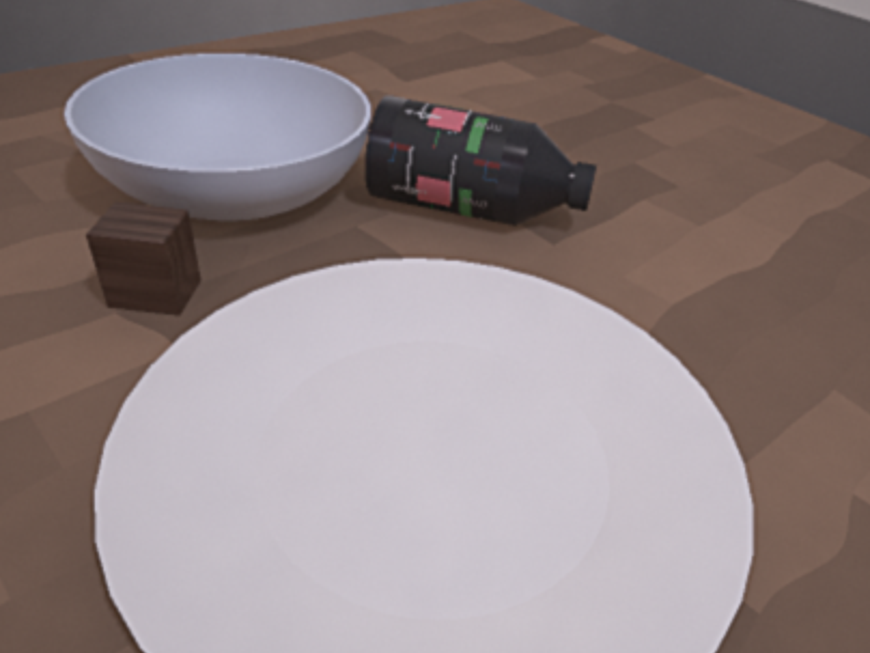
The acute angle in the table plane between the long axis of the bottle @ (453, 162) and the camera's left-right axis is 15°.
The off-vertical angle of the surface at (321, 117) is 35°.
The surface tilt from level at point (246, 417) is 17°.
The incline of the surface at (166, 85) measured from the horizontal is 70°.
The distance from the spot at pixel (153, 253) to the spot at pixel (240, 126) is 8.1 inches.
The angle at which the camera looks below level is 39°.
